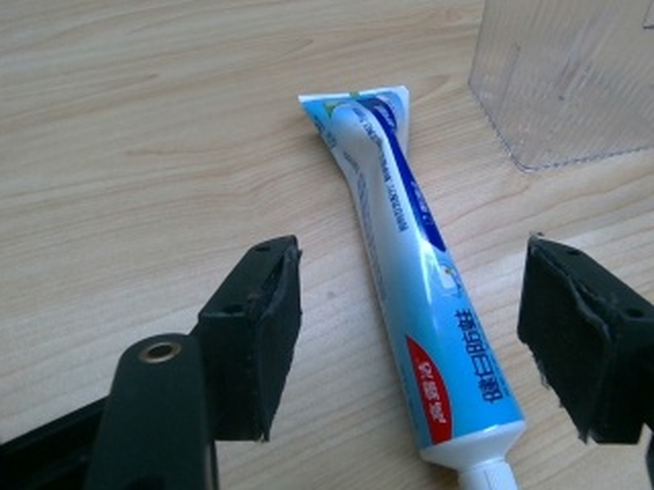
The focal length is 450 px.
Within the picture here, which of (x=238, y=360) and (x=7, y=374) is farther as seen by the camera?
(x=7, y=374)

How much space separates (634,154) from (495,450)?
0.20 m

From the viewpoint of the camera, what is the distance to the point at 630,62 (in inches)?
6.77

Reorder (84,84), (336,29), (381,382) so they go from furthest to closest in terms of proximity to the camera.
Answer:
(336,29) > (84,84) > (381,382)

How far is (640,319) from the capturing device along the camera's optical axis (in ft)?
0.21

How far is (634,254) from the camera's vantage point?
204 mm

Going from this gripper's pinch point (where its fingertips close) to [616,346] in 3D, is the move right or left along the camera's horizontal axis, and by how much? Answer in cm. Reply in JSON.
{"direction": "right", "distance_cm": 2.5}

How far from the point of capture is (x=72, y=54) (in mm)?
286

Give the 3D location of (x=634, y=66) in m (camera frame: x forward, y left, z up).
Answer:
(0.175, -0.130, 0.076)

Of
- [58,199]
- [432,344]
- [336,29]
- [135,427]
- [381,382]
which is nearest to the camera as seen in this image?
[135,427]

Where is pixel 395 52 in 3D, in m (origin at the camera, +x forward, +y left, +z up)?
(0.287, -0.045, 0.126)

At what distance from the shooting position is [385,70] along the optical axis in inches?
10.90

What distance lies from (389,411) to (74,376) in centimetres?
12.3

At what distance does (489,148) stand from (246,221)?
0.14 m

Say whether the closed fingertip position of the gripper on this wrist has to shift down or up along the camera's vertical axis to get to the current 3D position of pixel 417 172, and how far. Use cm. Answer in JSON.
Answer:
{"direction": "up", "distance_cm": 4.6}

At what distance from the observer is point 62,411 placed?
0.577ft

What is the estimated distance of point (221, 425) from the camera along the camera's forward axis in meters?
0.08

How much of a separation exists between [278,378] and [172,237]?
0.481 ft

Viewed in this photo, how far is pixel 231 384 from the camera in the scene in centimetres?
7.5

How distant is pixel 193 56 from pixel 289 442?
9.24 inches

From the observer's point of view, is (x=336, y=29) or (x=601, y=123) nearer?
(x=601, y=123)

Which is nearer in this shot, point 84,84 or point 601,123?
point 601,123

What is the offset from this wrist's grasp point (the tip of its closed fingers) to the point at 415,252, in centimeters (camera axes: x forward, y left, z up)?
(5.0, -1.2, 0.5)

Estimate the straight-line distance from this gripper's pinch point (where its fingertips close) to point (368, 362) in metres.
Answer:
0.08

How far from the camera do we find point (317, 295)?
0.20 meters

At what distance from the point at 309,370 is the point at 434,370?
2.22 inches

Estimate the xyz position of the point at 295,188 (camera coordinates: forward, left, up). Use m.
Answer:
(0.228, 0.015, 0.028)
